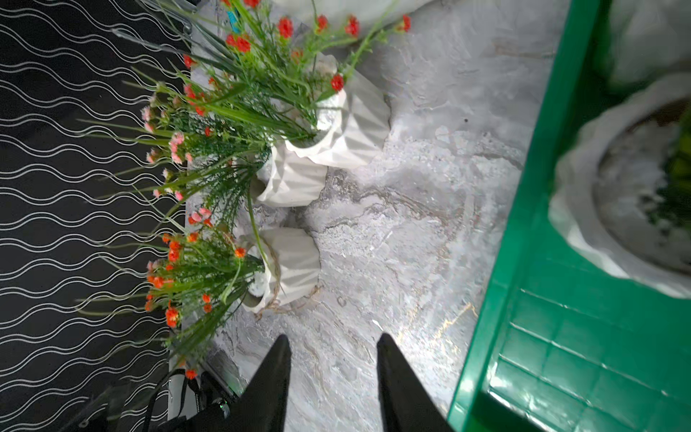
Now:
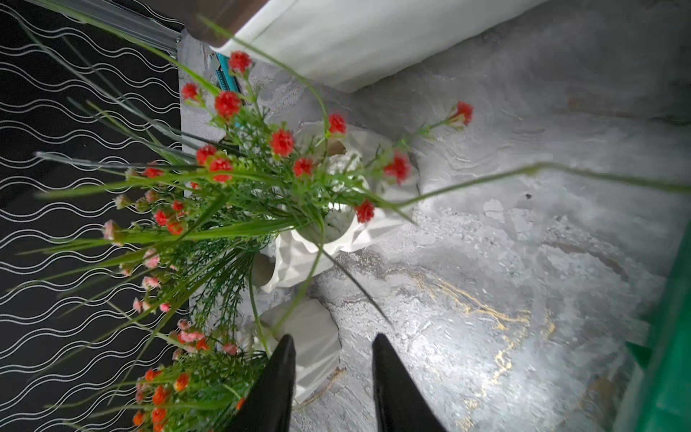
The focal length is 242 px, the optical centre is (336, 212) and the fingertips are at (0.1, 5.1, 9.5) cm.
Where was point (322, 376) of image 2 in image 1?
[303, 285]
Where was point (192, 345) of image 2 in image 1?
[199, 223]
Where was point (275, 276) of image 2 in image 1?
[269, 185]
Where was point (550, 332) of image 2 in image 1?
[475, 222]
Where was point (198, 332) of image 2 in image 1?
[207, 210]
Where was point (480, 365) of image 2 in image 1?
[426, 259]
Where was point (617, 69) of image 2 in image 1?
[524, 23]
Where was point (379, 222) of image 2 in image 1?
[354, 132]
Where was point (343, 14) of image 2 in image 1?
out of view
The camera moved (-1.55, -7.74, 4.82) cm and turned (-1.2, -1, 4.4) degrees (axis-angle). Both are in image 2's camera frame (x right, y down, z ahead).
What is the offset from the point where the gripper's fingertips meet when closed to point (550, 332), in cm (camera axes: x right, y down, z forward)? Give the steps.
In image 1: (475, 222)
Lens distortion: small
Corrected for the turn = (475, 222) rotated by (1.2, 1, -4.4) degrees = (481, 206)
Disparity in y = 206 - 332 = -126 px
Pixels from centre = 206 - 212 = -6 px
Depth = (focal length * move down - pixels from centre * move ahead) / disparity = (242 * (-7.74) - (-6) * 4.82) / (-126) = (-1873.08 - (-28.92)) / (-126) = -1844.16 / (-126) = 14.6 cm
Right of the camera ≈ 13.0 cm
Down from the camera ≈ 6.8 cm
From the fingertips = (right, down, depth) - fingertips = (13.0, 6.8, 14.6) - (0.1, 5.1, 9.5) = (12.9, 1.7, 5.1) cm
If I closed now, would that point be between the fingertips? no
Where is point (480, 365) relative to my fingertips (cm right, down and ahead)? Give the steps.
In image 1: (426, 259)
Lens distortion: small
Corrected for the turn = (426, 259) rotated by (1.2, 1, -4.4) degrees = (434, 247)
Disparity in y = 247 - 365 = -118 px
Pixels from centre = 247 - 212 = 35 px
Depth = (focal length * move down - pixels from centre * move ahead) / disparity = (242 * (-7.74) - 35 * 4.82) / (-118) = (-1873.08 - 168.7) / (-118) = -2041.78 / (-118) = 17.3 cm
Right of the camera ≈ 10.3 cm
Down from the camera ≈ 10.2 cm
From the fingertips = (right, down, depth) - fingertips = (10.3, 10.2, 17.3) - (0.1, 5.1, 9.5) = (10.2, 5.1, 7.8) cm
If I closed now, would that point be between the fingertips? no
